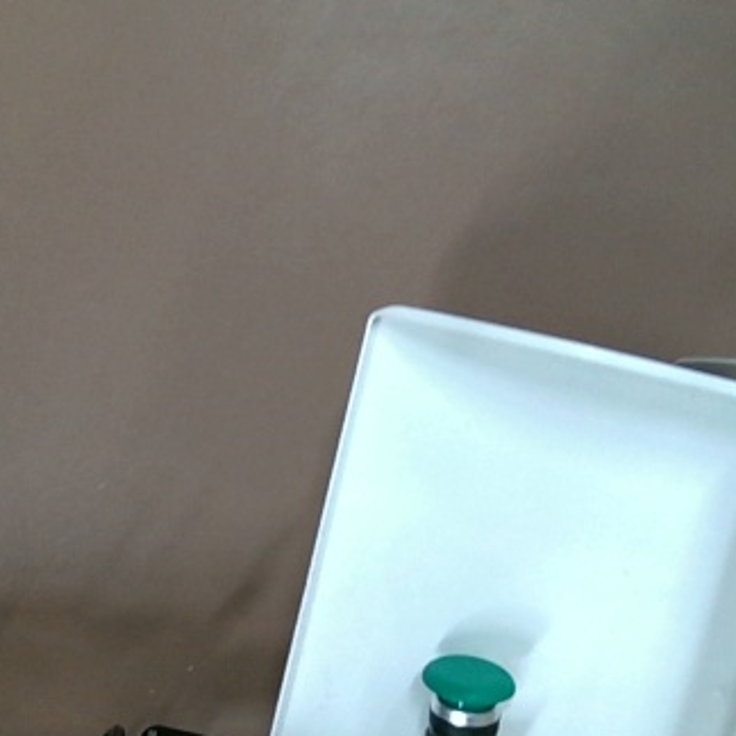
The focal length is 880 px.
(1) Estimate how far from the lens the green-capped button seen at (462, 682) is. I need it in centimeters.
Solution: approximately 36.2 centimeters
